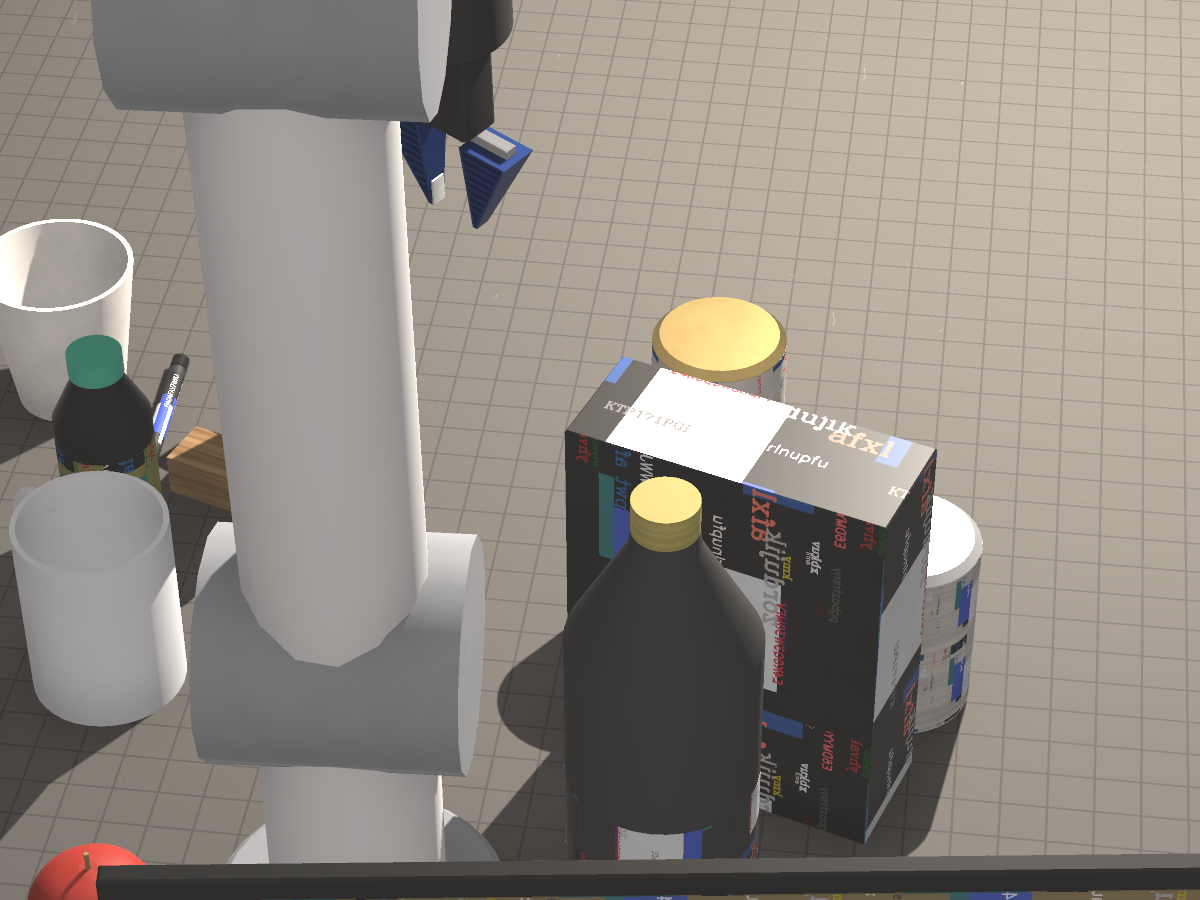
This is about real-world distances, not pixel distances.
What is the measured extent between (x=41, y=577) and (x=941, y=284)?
2.057ft

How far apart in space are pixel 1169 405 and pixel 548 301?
0.379 m

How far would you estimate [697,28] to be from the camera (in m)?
2.206

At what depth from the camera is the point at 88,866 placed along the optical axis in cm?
152.8

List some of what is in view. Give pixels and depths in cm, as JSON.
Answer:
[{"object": "cup", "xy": [56, 281], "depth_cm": 189.9}, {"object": "box", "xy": [796, 557], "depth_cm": 152.3}]

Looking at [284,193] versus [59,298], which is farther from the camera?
[59,298]

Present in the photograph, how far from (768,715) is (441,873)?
0.594 m

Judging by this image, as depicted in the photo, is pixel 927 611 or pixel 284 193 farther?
pixel 927 611

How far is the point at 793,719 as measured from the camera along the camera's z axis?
62.62 inches

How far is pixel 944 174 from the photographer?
2072 mm

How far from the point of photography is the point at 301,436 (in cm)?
130.3

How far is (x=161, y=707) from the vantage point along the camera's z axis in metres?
1.699

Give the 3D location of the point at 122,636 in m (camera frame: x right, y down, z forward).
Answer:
(-0.244, 0.095, 1.653)

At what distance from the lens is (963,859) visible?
1.022 metres

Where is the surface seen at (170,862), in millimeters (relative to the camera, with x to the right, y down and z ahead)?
(-215, 206, 1615)

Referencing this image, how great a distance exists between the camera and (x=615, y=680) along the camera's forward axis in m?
1.370

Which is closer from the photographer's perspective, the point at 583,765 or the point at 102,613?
the point at 583,765

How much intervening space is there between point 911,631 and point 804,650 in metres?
0.062
